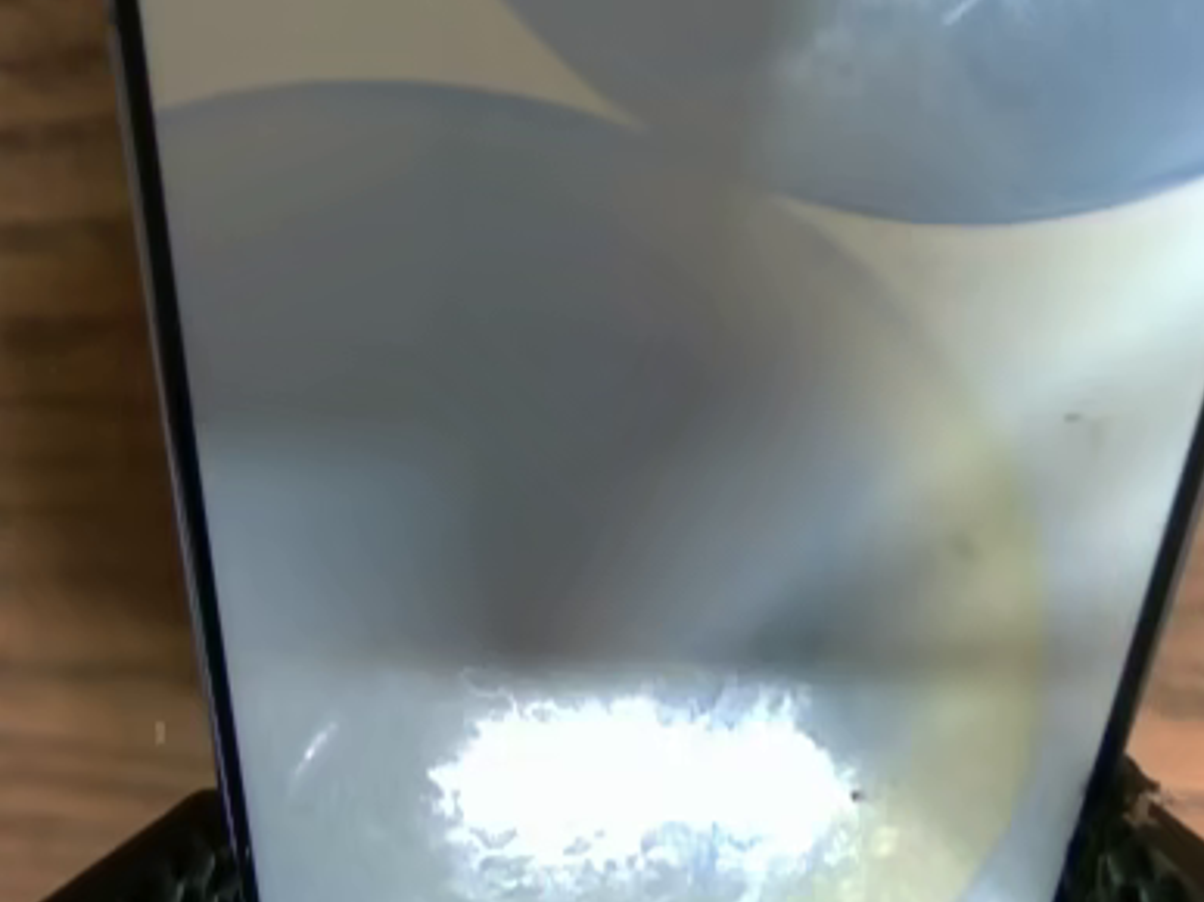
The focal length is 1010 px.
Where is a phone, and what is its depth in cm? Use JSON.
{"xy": [714, 247], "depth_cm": 6.4}
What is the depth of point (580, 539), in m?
0.073
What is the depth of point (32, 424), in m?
0.090
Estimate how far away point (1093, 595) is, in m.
0.073
